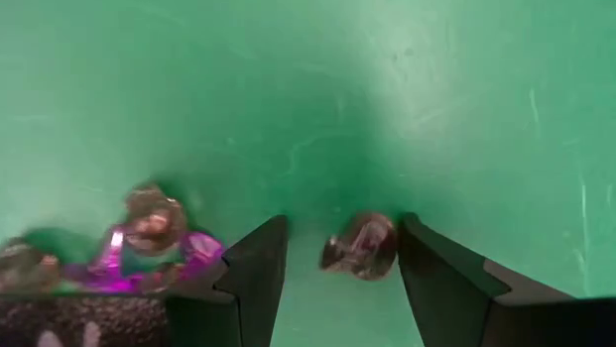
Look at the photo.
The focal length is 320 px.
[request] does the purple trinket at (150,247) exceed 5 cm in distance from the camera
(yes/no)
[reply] yes
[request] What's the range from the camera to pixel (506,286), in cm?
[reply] about 6.0 cm
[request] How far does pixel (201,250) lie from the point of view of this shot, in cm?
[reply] about 11.2 cm
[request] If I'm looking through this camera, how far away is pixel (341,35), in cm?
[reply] about 9.8 cm
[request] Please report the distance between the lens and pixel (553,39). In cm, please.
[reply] about 9.1 cm
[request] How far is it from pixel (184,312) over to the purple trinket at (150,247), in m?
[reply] about 0.079 m
